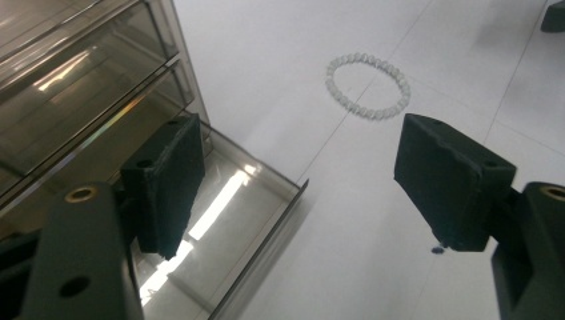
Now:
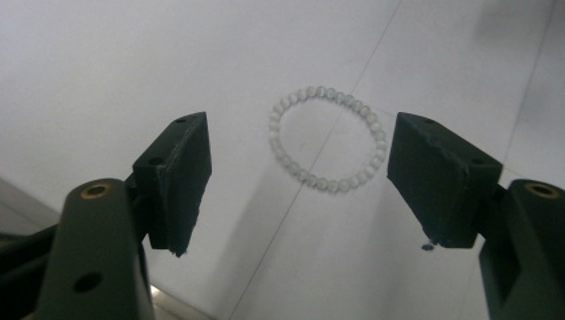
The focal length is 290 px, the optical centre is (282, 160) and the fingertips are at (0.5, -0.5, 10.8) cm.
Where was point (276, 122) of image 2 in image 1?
[332, 70]
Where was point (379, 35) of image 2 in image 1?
[407, 29]
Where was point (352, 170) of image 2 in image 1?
[385, 106]
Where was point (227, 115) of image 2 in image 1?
[296, 64]
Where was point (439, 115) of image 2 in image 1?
[448, 83]
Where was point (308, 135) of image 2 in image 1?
[353, 83]
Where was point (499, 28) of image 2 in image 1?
[494, 37]
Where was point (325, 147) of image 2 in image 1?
[366, 92]
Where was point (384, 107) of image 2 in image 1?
[409, 73]
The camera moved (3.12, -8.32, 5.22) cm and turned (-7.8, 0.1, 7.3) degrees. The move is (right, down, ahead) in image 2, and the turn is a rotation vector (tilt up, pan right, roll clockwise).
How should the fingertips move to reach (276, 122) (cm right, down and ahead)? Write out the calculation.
In image 1: (332, 70)
Lens distortion: small
Corrected for the turn = (332, 70) rotated by (7.8, -0.1, -7.3) degrees = (319, 19)
Shift in y = 19 - 122 = -103 px
Pixels from centre = 19 - 160 = -141 px
Depth = (focal length · move down - pixels from centre · move ahead) / shift = (290 · (-8.32) - (-141) · 5.22) / (-103) = (-2412.8 - (-736.02)) / (-103) = -1676.78 / (-103) = 16.3 cm
Right of the camera = (x - centre x) · depth / focal length = (276 - 282) · 16.3 / 290 = -0.3 cm
Down from the camera = (y - centre y) · depth / focal length = (122 - 160) · 16.3 / 290 = -2.1 cm
Offset = (right, down, depth) - fingertips = (-0.3, -2.1, 16.3) - (0.5, -0.5, 10.8) = (-0.8, -1.6, 5.5) cm
If I closed now, would that point be between the fingertips? no
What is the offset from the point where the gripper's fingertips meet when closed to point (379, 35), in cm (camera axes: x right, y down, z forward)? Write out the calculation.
In image 1: (407, 29)
Lens distortion: small
Corrected for the turn = (407, 29) rotated by (7.8, -0.1, -7.3) degrees = (395, -38)
Shift in y = -38 - 35 = -73 px
Pixels from centre = -38 - 160 = -198 px
Depth = (focal length · move down - pixels from centre · move ahead) / shift = (290 · (-8.32) - (-198) · 5.22) / (-73) = (-2412.8 - (-1033.56)) / (-73) = -1379.24 / (-73) = 18.9 cm
Right of the camera = (x - centre x) · depth / focal length = (379 - 282) · 18.9 / 290 = 6.3 cm
Down from the camera = (y - centre y) · depth / focal length = (35 - 160) · 18.9 / 290 = -8.1 cm
Offset = (right, down, depth) - fingertips = (6.3, -8.1, 18.9) - (0.5, -0.5, 10.8) = (5.8, -7.6, 8.1) cm
If I closed now, would that point be between the fingertips? no
